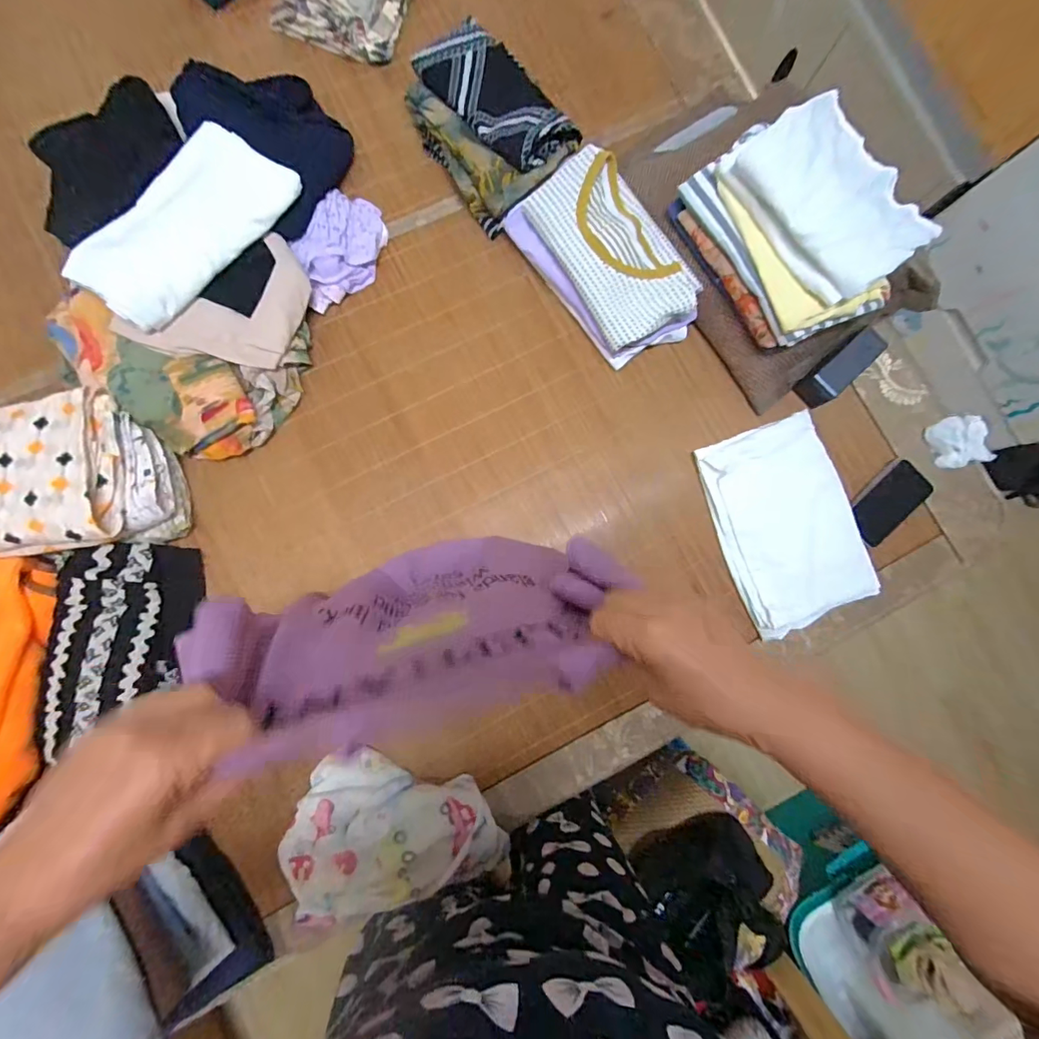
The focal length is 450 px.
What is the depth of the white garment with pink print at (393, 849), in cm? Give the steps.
Opposite edges: (278, 864), (479, 789)
Physical size ≈ 28.5 cm
Apparent size = √((479 - 278)² + (864 - 789)²) = 215 px
Distance = focal length · physical size / apparent size = 450 · 28.5 / 215 = 59.7 cm
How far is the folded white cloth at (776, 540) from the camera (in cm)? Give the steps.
Opposite edges: (745, 431), (816, 621)
Physical size ≈ 30.3 cm
Apparent size = √((816 - 745)² + (621 - 431)²) = 203 px
Distance = focal length · physical size / apparent size = 450 · 30.3 / 203 = 67.2 cm
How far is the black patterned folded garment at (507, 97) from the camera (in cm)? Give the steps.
Opposite edges: (440, 39), (549, 161)
Physical size ≈ 24.1 cm
Apparent size = √((549 - 440)² + (161 - 39)²) = 164 px
Distance = focal length · physical size / apparent size = 450 · 24.1 / 164 = 66.1 cm
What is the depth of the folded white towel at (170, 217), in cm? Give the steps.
Opposite edges: (105, 304), (260, 153)
Physical size ≈ 28.8 cm
Apparent size = √((260 - 105)² + (304 - 153)²) = 216 px
Distance = focal length · physical size / apparent size = 450 · 28.8 / 216 = 60.0 cm
